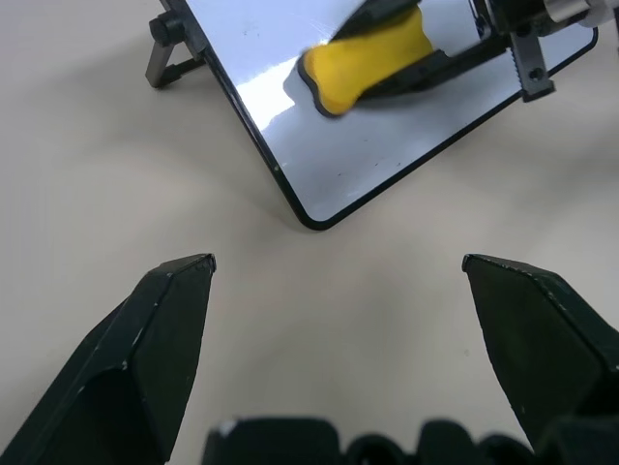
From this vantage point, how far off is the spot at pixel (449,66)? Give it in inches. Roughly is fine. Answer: roughly 7 in
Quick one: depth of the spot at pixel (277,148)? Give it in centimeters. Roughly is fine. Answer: roughly 19 cm
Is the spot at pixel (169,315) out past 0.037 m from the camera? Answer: yes
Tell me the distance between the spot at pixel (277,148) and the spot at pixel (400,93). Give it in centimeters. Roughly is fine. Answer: roughly 7 cm
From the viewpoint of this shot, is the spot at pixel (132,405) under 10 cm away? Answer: yes
